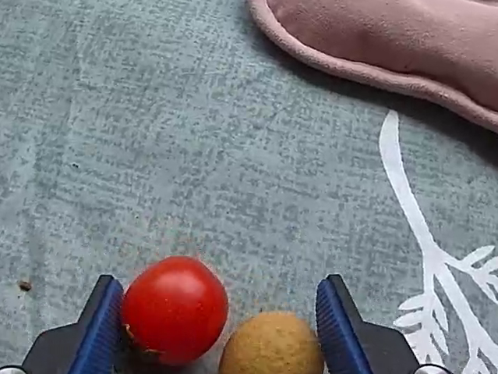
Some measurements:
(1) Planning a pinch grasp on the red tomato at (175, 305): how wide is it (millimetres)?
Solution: Roughly 26 mm
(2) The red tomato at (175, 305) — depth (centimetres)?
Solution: Roughly 11 cm
